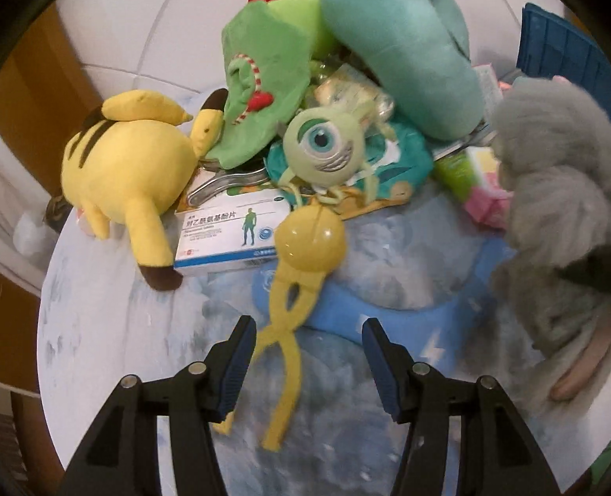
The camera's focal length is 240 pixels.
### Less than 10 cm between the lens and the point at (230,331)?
No

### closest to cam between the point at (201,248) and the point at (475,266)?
The point at (475,266)

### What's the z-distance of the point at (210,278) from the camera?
~21.2 cm

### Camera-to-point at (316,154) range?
~16.7 cm

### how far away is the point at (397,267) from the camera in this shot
~19.3 cm

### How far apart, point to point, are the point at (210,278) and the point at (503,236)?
~29.4 cm

